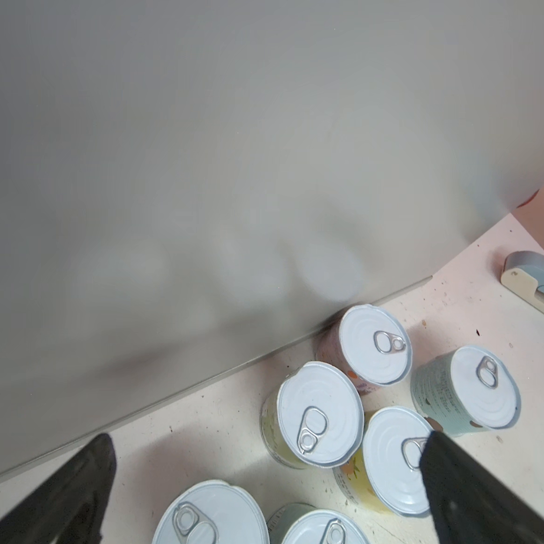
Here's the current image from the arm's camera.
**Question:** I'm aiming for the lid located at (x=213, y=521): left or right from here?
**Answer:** Left

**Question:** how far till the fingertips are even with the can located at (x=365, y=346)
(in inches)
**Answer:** 6.7 inches

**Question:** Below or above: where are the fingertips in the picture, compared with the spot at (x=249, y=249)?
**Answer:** Below

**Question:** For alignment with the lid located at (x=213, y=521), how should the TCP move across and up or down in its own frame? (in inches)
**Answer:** Left 1.3 inches; down 5.4 inches

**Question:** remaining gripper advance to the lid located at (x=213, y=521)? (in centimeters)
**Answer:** 5.3 centimeters

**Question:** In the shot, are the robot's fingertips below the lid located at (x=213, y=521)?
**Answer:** No

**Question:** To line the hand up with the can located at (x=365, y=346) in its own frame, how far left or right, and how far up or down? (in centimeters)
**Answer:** Right 9.4 centimeters; down 9.9 centimeters

